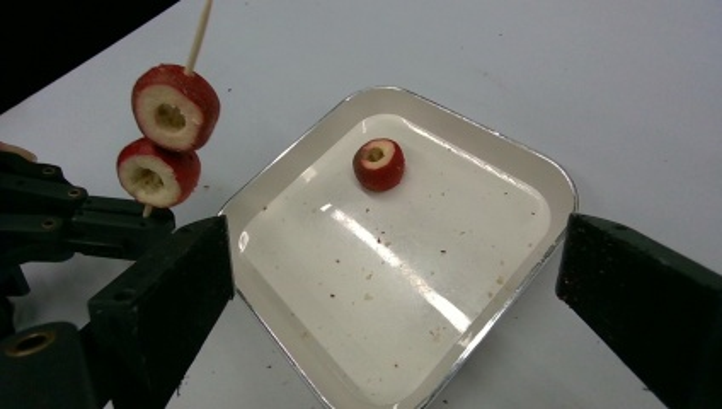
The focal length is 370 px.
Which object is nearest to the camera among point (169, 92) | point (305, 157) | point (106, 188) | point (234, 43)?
point (169, 92)

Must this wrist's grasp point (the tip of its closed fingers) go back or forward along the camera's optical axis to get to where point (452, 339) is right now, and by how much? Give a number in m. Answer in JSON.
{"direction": "forward", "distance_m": 0.048}

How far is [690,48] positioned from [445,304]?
0.209m

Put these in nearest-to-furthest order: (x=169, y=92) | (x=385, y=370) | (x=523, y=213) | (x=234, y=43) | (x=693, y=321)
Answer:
1. (x=693, y=321)
2. (x=169, y=92)
3. (x=385, y=370)
4. (x=523, y=213)
5. (x=234, y=43)

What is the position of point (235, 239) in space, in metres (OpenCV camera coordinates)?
(-0.073, 0.020, 0.219)

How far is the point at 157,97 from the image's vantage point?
127mm

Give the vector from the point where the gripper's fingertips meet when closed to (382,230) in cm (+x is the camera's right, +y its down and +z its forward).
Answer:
(0.3, 0.5, 8.5)

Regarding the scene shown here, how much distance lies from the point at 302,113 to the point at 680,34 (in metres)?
0.241

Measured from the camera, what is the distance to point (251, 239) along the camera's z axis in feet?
0.715

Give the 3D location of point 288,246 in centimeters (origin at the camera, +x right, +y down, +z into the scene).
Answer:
(-4.0, 2.3, 20.8)

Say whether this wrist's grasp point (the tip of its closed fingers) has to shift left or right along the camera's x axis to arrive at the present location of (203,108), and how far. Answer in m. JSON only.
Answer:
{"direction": "left", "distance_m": 0.064}

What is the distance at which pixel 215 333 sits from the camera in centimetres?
19.3

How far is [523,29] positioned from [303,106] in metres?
0.165

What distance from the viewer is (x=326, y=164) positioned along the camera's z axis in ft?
0.768

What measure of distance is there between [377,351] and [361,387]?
0.053 ft

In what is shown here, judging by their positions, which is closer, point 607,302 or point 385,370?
point 607,302

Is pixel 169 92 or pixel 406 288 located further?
pixel 406 288

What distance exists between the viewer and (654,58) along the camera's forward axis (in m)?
0.215

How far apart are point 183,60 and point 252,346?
11.60 inches

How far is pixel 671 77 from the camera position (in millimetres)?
206

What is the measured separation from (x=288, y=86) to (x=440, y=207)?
0.168m

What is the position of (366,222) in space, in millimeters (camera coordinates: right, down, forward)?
(4, 9, 203)

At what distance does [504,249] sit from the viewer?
175 millimetres

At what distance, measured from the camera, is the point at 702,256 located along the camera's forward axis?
0.155 metres

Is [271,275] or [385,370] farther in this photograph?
[271,275]

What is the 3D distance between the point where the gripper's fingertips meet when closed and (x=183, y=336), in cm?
6.3

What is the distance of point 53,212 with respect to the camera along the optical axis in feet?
0.529
